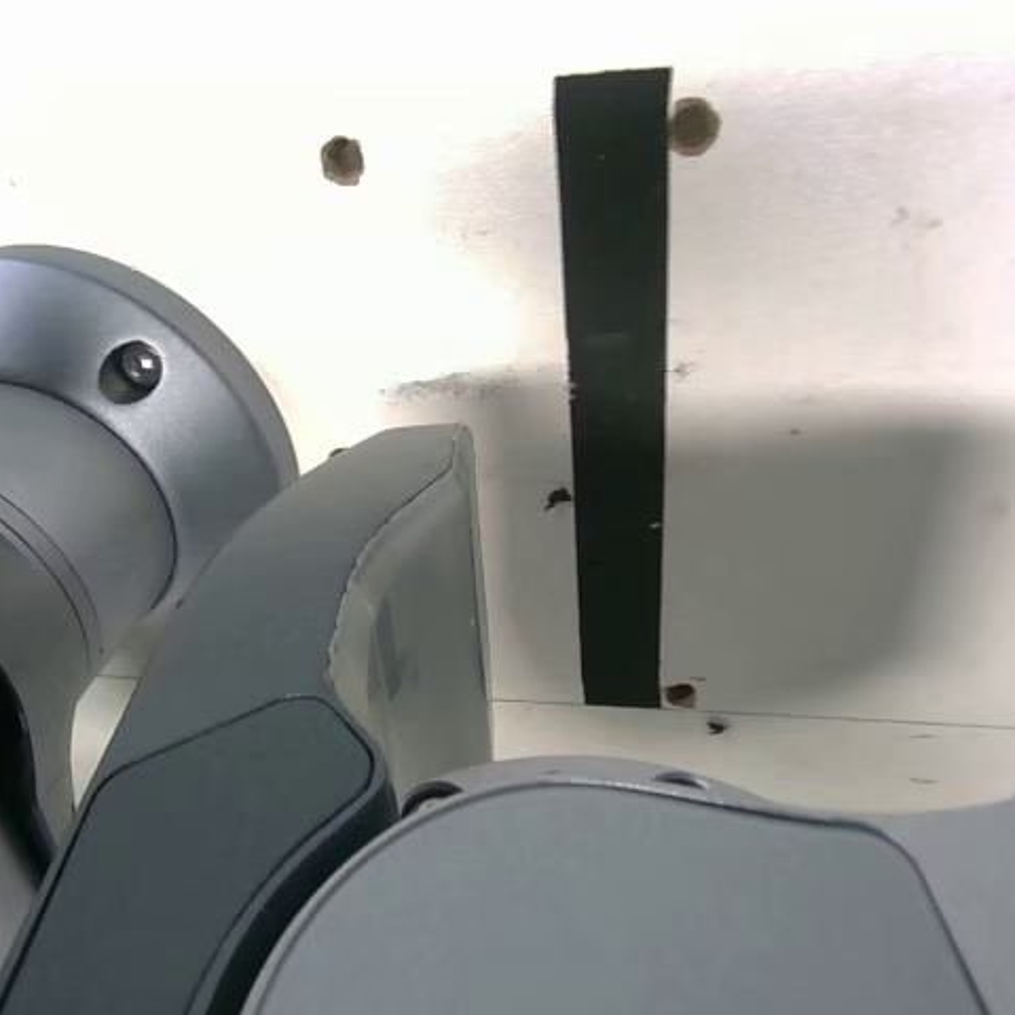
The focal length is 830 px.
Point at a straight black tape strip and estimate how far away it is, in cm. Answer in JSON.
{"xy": [607, 115], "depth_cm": 14.5}
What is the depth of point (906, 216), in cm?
14.6
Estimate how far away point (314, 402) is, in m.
0.19
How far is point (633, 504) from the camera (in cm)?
18.6
